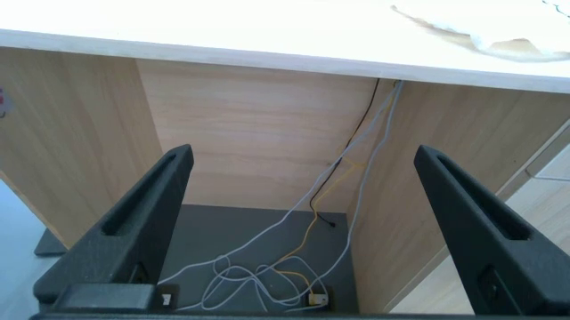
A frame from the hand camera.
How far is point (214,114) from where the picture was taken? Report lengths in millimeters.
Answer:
~934 millimeters.
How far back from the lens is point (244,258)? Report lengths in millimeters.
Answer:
~1122 millimeters.
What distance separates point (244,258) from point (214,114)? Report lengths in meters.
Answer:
~0.549 meters.
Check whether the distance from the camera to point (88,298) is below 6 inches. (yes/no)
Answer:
Yes.
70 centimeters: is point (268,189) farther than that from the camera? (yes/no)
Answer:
Yes.
